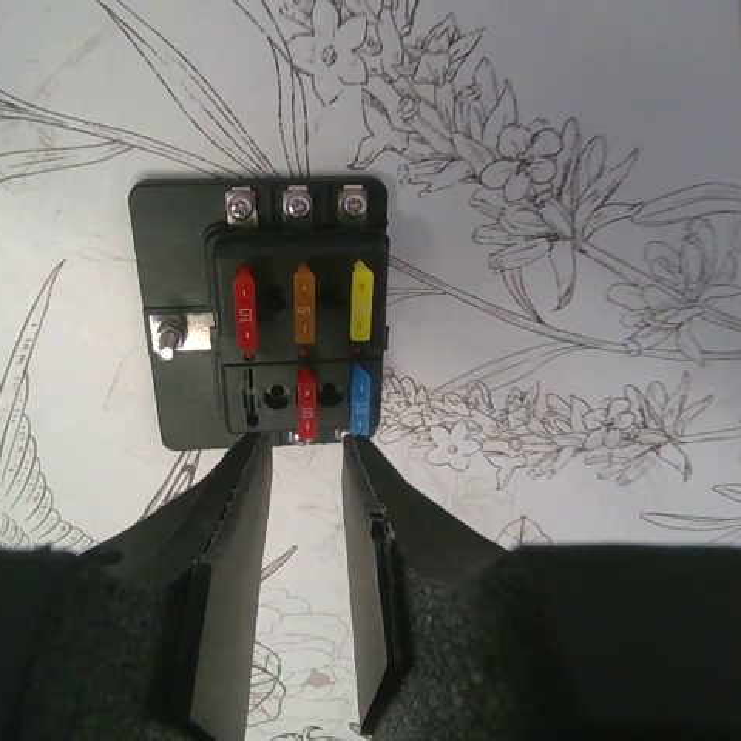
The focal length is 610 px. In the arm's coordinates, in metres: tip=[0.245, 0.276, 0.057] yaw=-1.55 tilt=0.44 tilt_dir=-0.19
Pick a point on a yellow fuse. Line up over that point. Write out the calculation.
Yellow fuse: pixel (363, 278)
Spot straight below the gripper: (285, 391)
Offset right in the picture ≈ 0.022 m
Offset up in the picture ≈ 0.034 m
Picture right, in the arm's axes = (cos(yaw), sin(yaw)) = (cos(-1.55), sin(-1.55)) = (0.021, -1.000)
Picture up, in the arm's axes = (-sin(yaw), cos(yaw)) = (1.000, 0.021)
Move = offset right · picture right + offset up · picture up = 0.022 · (0.021, -1.000) + 0.034 · (1.000, 0.021) = (0.034, -0.021) m
New position = tip + move = (0.245, 0.276) + (0.034, -0.021) = (0.279, 0.255) m
Length of the move = √(0.034² + (-0.021)²) = 0.040 m
Lined up before the move (within 0.02 m)? 0.040 ≥ 0.02, so no
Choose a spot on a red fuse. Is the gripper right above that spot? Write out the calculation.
Red fuse: pixel (246, 323)
Spot straight below the gripper: (285, 391)
Offset right in the picture ≈ -0.010 m
Offset up in the picture ≈ 0.023 m
Picture right, in the arm's axes = (cos(yaw), sin(yaw)) = (cos(-1.55), sin(-1.55)) = (0.021, -1.000)
Picture up, in the arm's axes = (-sin(yaw), cos(yaw)) = (1.000, 0.021)
Move = offset right · picture right + offset up · picture up = -0.010 · (0.021, -1.000) + 0.023 · (1.000, 0.021) = (0.023, 0.010) m
New position = tip + move = (0.245, 0.276) + (0.023, 0.010) = (0.268, 0.286) m
Length of the move = √(0.023² + 0.010²) = 0.025 m
Lined up (within 0.02 m)? 0.025 ≥ 0.02, so no
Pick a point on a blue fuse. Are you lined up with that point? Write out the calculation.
Blue fuse: pixel (360, 400)
Spot straight below the gripper: (285, 391)
Offset right in the picture ≈ 0.022 m
Offset up in the picture ≈ -0.001 m
Picture right, in the arm's axes = (cos(yaw), sin(yaw)) = (cos(-1.55), sin(-1.55)) = (0.021, -1.000)
Picture up, in the arm's axes = (-sin(yaw), cos(yaw)) = (1.000, 0.021)
Move = offset right · picture right + offset up · picture up = 0.022 · (0.021, -1.000) + (-0.001) · (1.000, 0.021) = (-0.001, -0.022) m
New position = tip + move = (0.245, 0.276) + (-0.001, -0.022) = (0.244, 0.254) m
Length of the move = √((-0.001)² + (-0.022)²) = 0.022 m
Lined up (within 0.02 m)? 0.022 ≥ 0.02, so no
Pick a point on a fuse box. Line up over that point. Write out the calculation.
Fuse box: pixel (264, 270)
Spot straight below the gripper: (285, 391)
Offset right in the picture ≈ -0.004 m
Offset up in the picture ≈ 0.035 m
Picture right, in the arm's axes = (cos(yaw), sin(yaw)) = (cos(-1.55), sin(-1.55)) = (0.021, -1.000)
Picture up, in the arm's axes = (-sin(yaw), cos(yaw)) = (1.000, 0.021)
Move = offset right · picture right + offset up · picture up = -0.004 · (0.021, -1.000) + 0.035 · (1.000, 0.021) = (0.035, 0.005) m
New position = tip + move = (0.245, 0.276) + (0.035, 0.005) = (0.280, 0.281) m
Length of the move = √(0.035² + 0.005²) = 0.035 m
Lined up before the move (within 0.02 m)? 0.035 ≥ 0.02, so no
